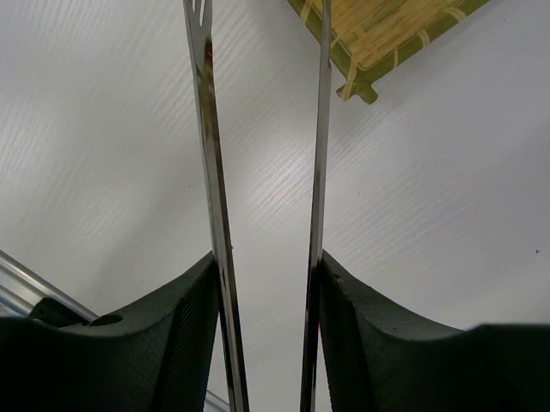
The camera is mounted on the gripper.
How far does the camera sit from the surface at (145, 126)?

0.249 metres

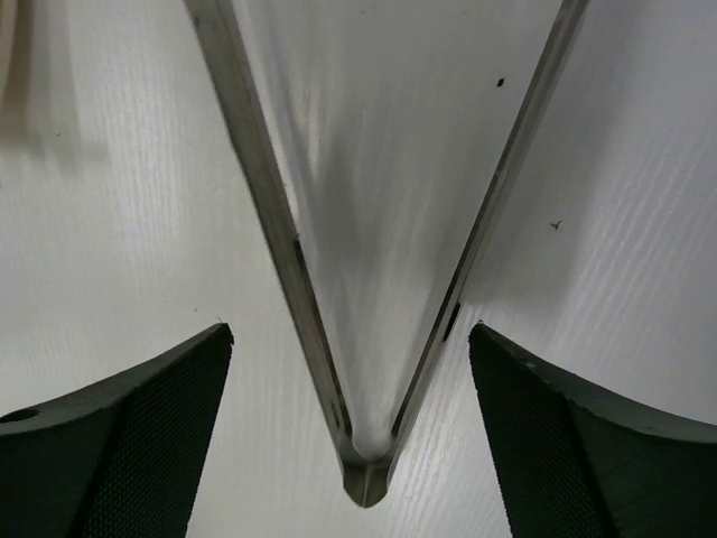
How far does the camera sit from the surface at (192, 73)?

0.140 metres

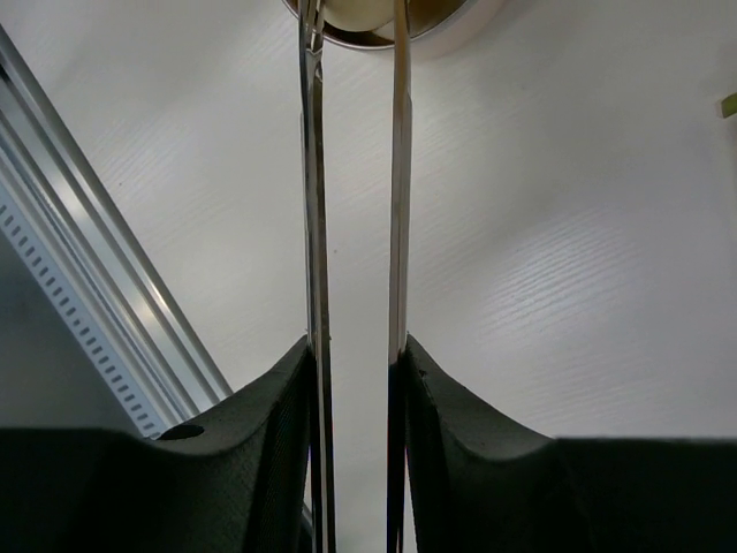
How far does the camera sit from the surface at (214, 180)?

0.322 metres

